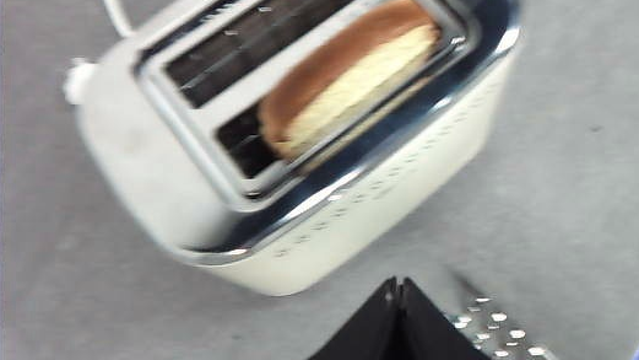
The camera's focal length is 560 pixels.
- Please work out how wide the bread located at (379,50) is. Give it in cm. Leave out the unit.
= 4.0
- how big is the bread located at (379,50) lengthwise
Give it in cm. Leave out the unit.
= 11.1
